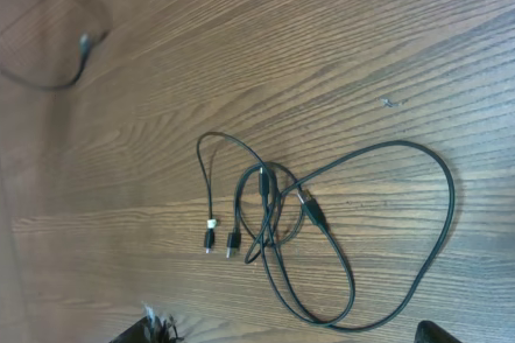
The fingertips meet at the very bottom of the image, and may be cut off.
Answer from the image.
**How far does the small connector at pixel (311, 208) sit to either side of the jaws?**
Right by 14 millimeters.

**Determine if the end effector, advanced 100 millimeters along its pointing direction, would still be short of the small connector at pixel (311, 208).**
Yes.

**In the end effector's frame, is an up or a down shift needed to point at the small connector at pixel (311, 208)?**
Down.

